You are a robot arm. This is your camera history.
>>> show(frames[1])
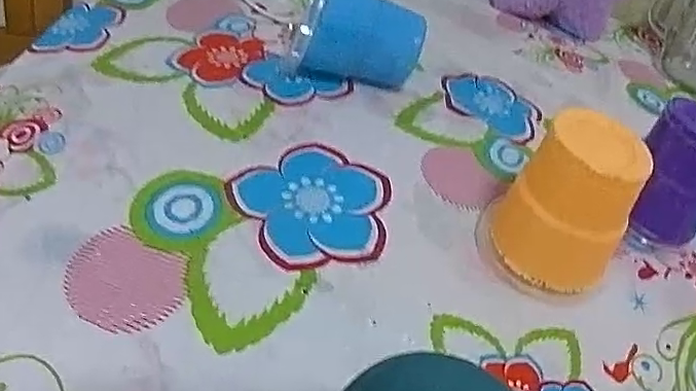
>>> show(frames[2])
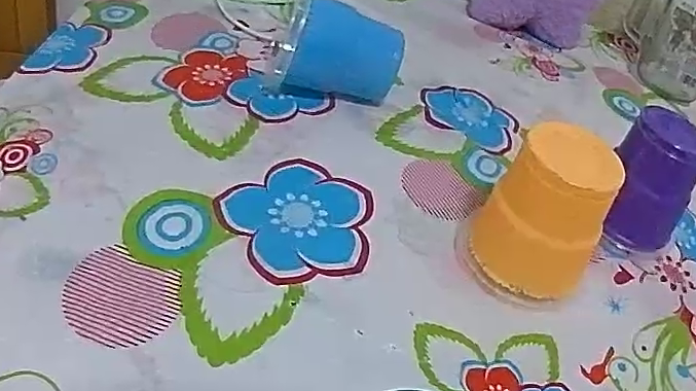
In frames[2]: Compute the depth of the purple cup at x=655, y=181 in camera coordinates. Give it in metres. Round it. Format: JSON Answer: {"result_m": 0.35}
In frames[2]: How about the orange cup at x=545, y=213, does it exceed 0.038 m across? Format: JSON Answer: {"result": true}
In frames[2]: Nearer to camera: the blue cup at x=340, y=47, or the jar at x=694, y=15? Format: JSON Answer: {"result": "blue cup"}
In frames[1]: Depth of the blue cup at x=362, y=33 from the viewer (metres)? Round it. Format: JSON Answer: {"result_m": 0.38}
